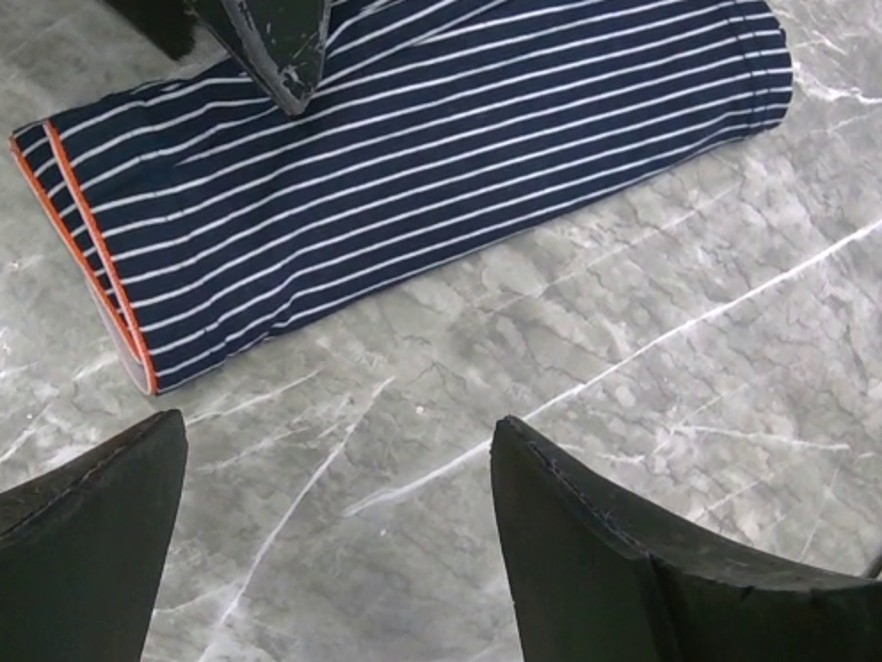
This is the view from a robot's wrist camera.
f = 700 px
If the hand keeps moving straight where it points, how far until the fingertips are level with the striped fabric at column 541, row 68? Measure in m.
Roughly 0.134 m.
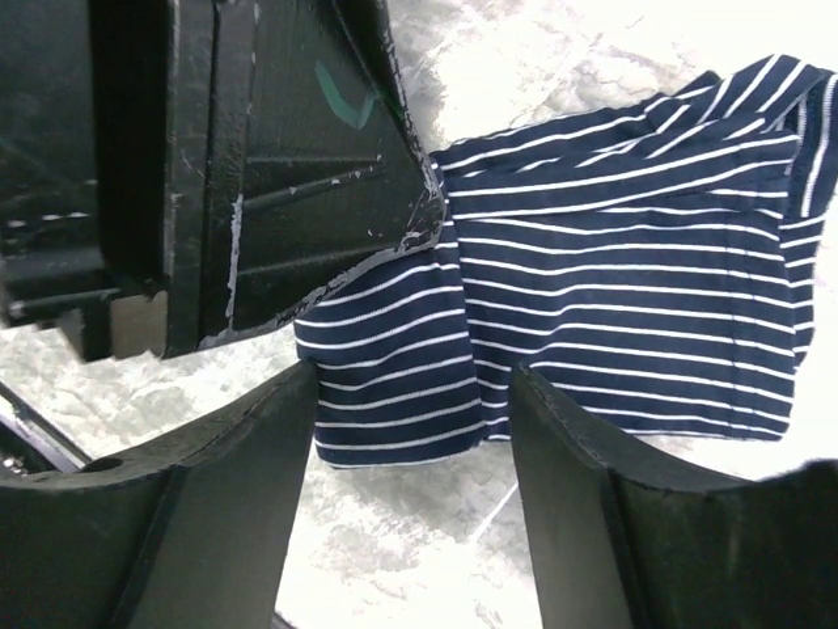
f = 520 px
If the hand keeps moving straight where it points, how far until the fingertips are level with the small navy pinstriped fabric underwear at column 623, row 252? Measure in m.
Roughly 0.027 m.
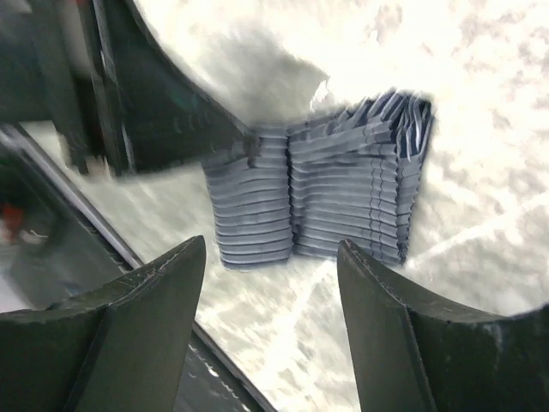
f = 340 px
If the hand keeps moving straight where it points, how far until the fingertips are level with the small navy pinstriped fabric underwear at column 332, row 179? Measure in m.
Roughly 0.076 m.
